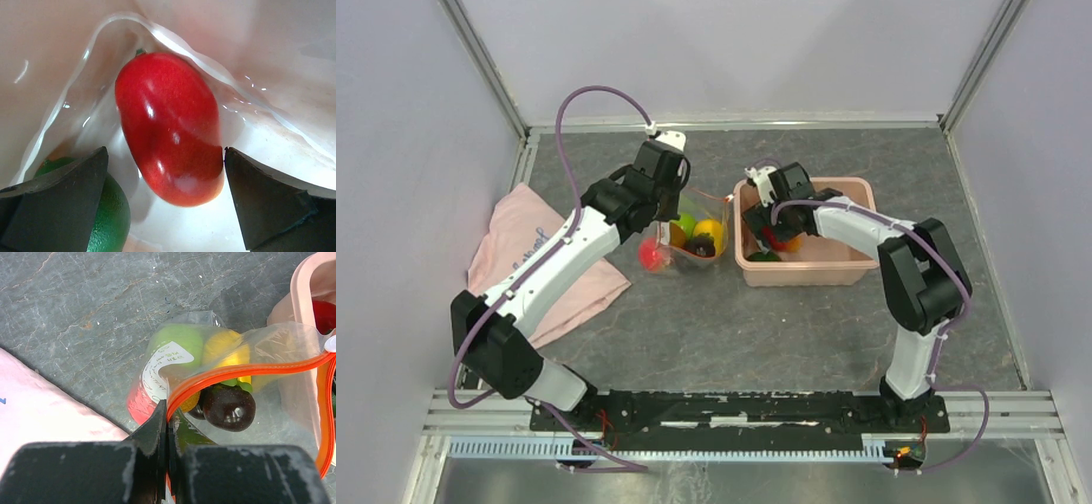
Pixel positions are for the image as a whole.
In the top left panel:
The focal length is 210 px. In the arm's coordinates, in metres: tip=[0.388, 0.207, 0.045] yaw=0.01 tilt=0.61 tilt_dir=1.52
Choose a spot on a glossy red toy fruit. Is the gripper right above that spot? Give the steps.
Glossy red toy fruit: at (170, 150)
Where the gripper would land: (165, 150)
Error right in the image ≈ 0.003 m
Error up in the image ≈ 0.008 m
Image right, in the arm's axes = (cos(yaw), sin(yaw)) = (cos(0.01), sin(0.01)) = (1.000, 0.010)
Image up, in the arm's axes = (-sin(yaw), cos(yaw)) = (-0.010, 1.000)
Move = error right * image right + error up * image up = 0.003 * (1.000, 0.010) + 0.008 * (-0.010, 1.000) = (0.003, 0.008) m
Goal = tip + move = (0.388, 0.207) + (0.003, 0.008) = (0.391, 0.215) m
Length of the move = sqrt(0.003^2 + 0.008^2) = 0.009 m
Lined up (within 0.02 m)? 0.009 < 0.02, so yes
